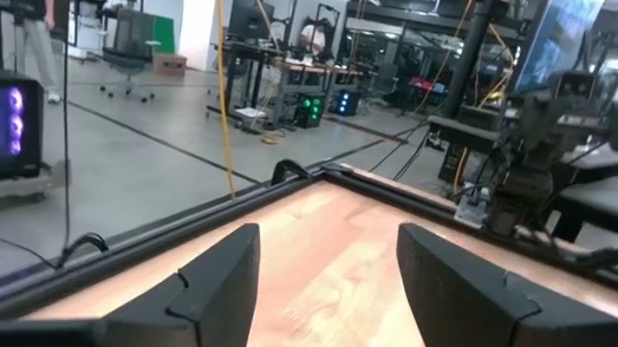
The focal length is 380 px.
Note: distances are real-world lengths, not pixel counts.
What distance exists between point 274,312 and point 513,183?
50.2 cm

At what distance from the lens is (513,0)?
1145 millimetres

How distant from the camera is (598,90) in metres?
0.545

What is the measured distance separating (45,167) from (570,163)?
7.841ft

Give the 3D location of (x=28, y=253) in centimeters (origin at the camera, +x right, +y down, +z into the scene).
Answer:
(-126.0, 35.9, 165.9)

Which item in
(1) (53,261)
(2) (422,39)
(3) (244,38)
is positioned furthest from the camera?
(2) (422,39)

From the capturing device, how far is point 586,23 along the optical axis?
122.4 cm

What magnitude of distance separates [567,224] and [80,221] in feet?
6.954

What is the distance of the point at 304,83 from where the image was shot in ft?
15.570

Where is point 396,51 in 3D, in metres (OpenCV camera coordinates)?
(1.158, -1.626, 5.130)

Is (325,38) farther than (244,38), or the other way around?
(325,38)

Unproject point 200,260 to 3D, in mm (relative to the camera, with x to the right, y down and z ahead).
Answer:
(-23, 18, 80)

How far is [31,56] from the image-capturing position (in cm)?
269.3

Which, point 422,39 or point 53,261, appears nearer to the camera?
point 53,261

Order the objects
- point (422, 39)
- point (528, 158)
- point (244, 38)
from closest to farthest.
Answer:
point (528, 158) → point (244, 38) → point (422, 39)

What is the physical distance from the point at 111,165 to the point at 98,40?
2.839 m

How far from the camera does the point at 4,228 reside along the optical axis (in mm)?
1787

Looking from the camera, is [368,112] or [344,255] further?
[368,112]

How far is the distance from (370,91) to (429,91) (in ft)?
2.989

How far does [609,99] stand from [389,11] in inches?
198.41

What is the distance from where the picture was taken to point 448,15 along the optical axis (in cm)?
494.0

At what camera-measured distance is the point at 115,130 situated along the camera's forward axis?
11.148ft

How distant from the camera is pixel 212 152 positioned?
339.2cm
